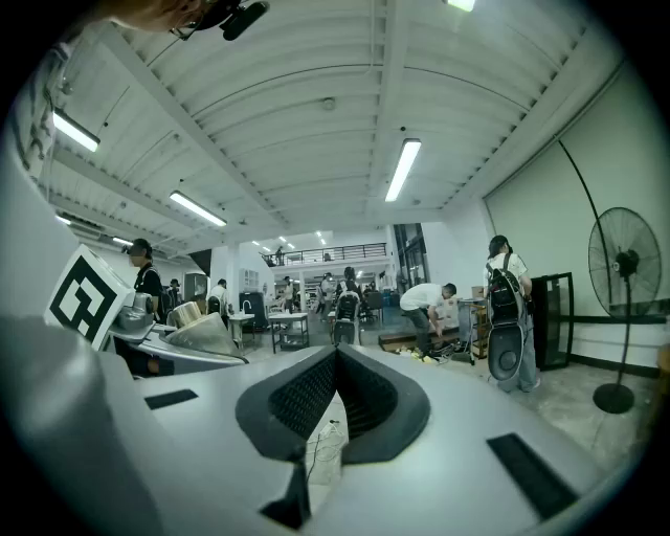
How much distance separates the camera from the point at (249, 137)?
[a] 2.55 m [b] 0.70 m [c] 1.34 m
c
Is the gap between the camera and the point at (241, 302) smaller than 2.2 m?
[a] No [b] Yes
a
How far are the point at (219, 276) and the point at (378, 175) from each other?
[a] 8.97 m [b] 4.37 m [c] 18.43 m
b
